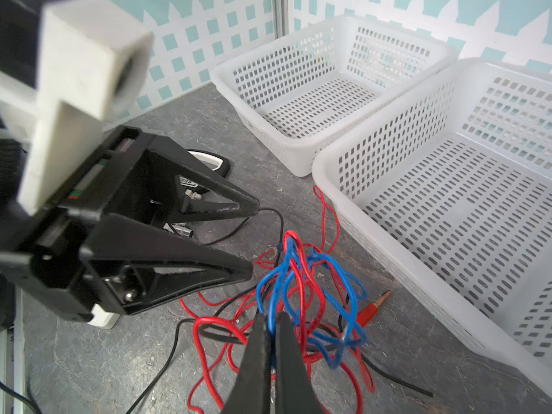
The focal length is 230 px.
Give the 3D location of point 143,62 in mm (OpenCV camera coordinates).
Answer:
(-52, -53, 88)

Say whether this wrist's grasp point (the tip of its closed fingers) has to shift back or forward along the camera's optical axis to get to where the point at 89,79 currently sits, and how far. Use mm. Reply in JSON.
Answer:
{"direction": "back", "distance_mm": 26}

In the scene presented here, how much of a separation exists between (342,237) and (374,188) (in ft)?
0.293

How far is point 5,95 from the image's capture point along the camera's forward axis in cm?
7.5

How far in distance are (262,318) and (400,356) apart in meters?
0.222

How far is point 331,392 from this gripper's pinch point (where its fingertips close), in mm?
191

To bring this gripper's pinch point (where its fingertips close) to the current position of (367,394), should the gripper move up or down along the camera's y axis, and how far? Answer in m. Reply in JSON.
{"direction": "down", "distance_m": 0.120}

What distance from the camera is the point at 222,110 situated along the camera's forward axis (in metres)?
0.515

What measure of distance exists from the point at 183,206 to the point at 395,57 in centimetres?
48.1

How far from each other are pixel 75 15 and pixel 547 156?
0.508 metres

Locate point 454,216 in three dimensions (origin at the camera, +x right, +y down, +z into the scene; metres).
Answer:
(0.238, 0.011, 0.315)

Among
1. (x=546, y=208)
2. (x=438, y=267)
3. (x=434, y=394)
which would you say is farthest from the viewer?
(x=546, y=208)

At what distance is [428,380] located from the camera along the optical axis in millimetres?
232

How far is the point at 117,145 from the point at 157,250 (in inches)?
3.03

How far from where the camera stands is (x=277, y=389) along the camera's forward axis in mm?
66

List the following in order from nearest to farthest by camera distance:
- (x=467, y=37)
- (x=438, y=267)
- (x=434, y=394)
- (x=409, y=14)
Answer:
(x=434, y=394), (x=438, y=267), (x=467, y=37), (x=409, y=14)

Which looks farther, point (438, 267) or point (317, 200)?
point (317, 200)

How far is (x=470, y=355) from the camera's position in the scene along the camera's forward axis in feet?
0.786

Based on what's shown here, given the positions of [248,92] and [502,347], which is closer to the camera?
[502,347]

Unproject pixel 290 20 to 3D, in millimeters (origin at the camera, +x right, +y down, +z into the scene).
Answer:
(41, -520, 667)

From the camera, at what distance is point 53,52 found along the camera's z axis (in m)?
0.066

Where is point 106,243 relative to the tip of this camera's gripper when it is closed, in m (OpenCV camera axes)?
(-0.073, -0.032, 0.006)

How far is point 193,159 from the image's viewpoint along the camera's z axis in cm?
15.7

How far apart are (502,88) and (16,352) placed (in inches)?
28.09

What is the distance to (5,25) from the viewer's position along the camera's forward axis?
63 mm

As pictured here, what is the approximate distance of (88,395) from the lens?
0.247 m

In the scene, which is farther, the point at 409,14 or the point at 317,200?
the point at 409,14
